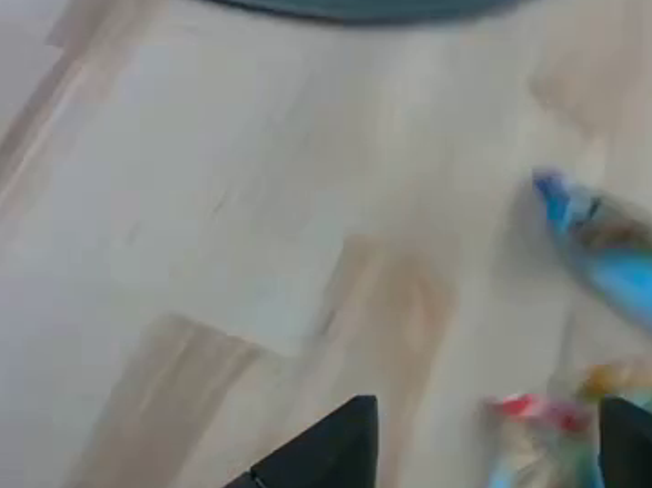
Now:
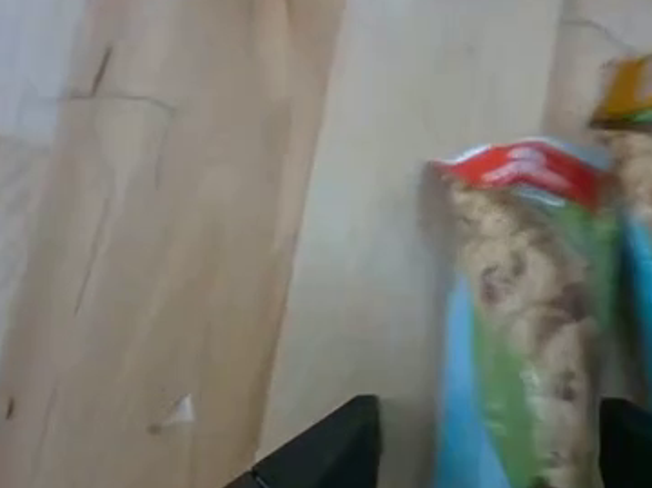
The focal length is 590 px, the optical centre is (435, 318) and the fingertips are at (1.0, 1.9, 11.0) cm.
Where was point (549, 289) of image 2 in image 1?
[551, 483]
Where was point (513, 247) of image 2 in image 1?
[536, 457]
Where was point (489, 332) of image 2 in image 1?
out of view
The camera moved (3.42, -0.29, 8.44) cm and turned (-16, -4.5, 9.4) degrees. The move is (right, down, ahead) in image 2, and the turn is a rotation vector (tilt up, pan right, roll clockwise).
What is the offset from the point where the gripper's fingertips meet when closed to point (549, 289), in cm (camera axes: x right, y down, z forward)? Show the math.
Match in image 1: (551, 483)
Lens distortion: small
Corrected for the turn = (551, 483) rotated by (16, 4.5, -9.4) degrees = (607, 292)
Parallax in x = 607 - 549 = 58 px
Pixels from centre = 607 - 435 = 172 px
Depth = (focal length · move right - pixels from centre · move ahead) / parallax = (590 · 3.42 - 172 · 8.44) / 58 = (2017.8 - 1451.68) / 58 = 566.12 / 58 = 9.8 cm
Right of the camera = (x - centre x) · depth / focal length = (549 - 435) · 9.8 / 590 = 1.9 cm
Down from the camera = (y - centre y) · depth / focal length = (289 - 318) · 9.8 / 590 = -0.5 cm
Offset = (right, down, depth) - fingertips = (1.9, -0.5, 9.8) - (1.0, 1.9, 11.0) = (0.9, -2.4, -1.2) cm
Would the fingertips close on that exact spot? no
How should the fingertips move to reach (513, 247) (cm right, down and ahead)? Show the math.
Match in image 1: (536, 457)
Lens distortion: small
Corrected for the turn = (536, 457) rotated by (16, 4.5, -9.4) degrees = (590, 269)
Parallax in x = 590 - 513 = 77 px
Pixels from centre = 590 - 435 = 155 px
Depth = (focal length · move right - pixels from centre · move ahead) / parallax = (590 · 3.42 - 155 · 8.44) / 77 = (2017.8 - 1308.2) / 77 = 709.6 / 77 = 9.2 cm
Right of the camera = (x - centre x) · depth / focal length = (513 - 435) · 9.2 / 590 = 1.2 cm
Down from the camera = (y - centre y) · depth / focal length = (247 - 318) · 9.2 / 590 = -1.1 cm
Offset = (right, down, depth) - fingertips = (1.2, -1.1, 9.2) - (1.0, 1.9, 11.0) = (0.2, -3.0, -1.8) cm
Would the fingertips close on that exact spot? no
